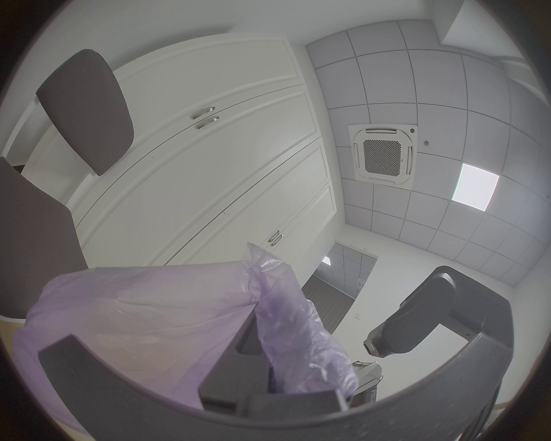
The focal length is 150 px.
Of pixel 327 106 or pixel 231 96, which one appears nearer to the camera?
pixel 231 96

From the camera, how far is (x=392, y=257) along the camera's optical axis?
2.17 metres

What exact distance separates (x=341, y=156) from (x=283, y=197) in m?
1.84

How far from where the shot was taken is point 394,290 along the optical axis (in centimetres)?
181.5

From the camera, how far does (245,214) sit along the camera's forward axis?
798 mm

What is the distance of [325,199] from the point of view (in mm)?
1277

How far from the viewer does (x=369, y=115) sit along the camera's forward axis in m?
1.42

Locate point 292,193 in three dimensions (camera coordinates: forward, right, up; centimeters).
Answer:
(98.5, 11.7, 18.9)

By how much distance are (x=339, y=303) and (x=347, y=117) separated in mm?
6512

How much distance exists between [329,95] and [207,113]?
1951 millimetres

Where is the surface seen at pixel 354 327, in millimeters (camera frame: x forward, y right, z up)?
(1770, 1192, -1602)

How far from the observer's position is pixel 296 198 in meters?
1.02

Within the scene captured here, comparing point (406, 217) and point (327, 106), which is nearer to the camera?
point (327, 106)

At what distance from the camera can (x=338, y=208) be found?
2727 mm

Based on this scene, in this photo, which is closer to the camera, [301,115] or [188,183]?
[188,183]

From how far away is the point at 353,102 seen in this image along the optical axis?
4.732 ft

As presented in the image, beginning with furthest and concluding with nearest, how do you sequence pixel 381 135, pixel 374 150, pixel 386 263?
pixel 386 263 > pixel 374 150 > pixel 381 135

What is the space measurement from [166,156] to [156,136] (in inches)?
3.57

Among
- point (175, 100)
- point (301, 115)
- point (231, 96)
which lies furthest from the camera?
point (301, 115)

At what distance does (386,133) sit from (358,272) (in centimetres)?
391.5

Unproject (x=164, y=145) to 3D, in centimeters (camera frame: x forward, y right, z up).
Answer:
(45.2, -42.7, 29.0)

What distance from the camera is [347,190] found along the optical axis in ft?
8.40

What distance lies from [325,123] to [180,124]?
80.33 inches
